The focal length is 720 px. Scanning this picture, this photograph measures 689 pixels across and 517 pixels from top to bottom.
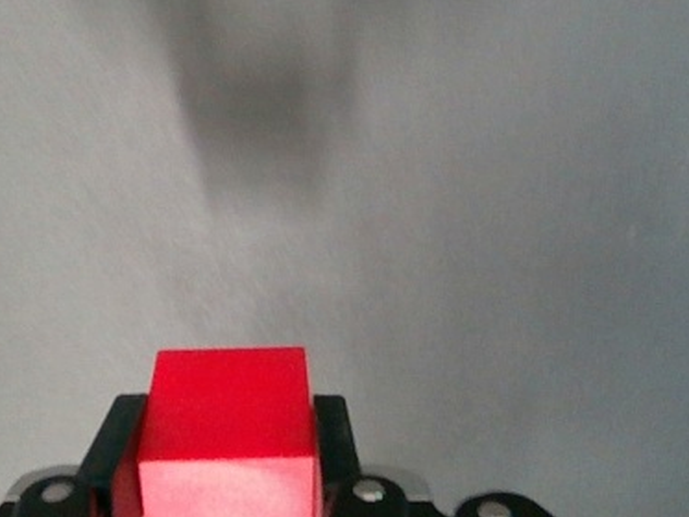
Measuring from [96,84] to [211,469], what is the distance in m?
0.11

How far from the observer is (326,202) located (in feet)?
0.74

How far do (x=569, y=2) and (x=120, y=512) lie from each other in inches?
6.78

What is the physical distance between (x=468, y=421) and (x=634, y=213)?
10.0 centimetres

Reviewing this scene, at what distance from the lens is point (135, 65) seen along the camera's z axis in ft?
0.63

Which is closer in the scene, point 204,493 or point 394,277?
point 204,493

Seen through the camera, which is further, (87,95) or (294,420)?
(87,95)

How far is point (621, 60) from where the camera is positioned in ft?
0.70

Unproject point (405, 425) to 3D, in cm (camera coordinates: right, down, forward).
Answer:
(2.2, 6.3, 28.3)

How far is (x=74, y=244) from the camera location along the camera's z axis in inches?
8.67

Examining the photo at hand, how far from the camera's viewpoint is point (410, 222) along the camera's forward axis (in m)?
0.23

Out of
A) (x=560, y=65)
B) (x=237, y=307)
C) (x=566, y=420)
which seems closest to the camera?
(x=560, y=65)

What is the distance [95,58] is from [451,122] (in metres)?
0.10

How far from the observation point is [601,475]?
314 mm

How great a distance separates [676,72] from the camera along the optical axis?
0.22 meters

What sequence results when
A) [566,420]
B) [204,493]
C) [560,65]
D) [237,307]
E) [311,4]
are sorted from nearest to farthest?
[204,493], [311,4], [560,65], [237,307], [566,420]

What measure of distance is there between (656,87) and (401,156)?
78mm

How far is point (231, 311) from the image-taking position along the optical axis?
24.4 cm

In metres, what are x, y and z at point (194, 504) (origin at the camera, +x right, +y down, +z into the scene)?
(-0.029, 0.047, 0.139)

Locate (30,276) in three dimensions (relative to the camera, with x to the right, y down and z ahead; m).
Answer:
(-0.102, 0.006, 0.223)

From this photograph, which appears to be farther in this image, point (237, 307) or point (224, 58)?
point (237, 307)

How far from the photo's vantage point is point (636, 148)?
0.23m

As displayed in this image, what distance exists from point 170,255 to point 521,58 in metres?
0.12
